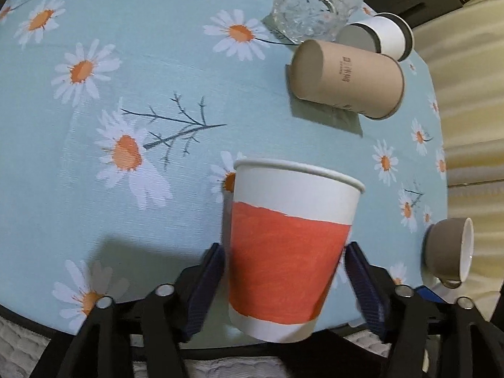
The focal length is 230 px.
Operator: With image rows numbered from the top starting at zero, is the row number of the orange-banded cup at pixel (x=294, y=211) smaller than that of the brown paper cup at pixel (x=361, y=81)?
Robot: no
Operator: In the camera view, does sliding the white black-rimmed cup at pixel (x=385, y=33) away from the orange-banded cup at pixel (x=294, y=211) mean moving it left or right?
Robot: right
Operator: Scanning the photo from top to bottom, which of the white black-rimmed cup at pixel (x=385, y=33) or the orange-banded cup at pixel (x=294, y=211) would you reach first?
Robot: the white black-rimmed cup
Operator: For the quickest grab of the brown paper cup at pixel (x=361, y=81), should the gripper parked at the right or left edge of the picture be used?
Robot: right
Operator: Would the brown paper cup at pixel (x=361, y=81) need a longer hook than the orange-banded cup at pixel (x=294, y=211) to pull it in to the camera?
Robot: yes
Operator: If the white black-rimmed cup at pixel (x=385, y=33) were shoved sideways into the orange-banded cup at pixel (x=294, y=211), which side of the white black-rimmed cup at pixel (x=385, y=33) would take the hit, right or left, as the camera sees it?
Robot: left
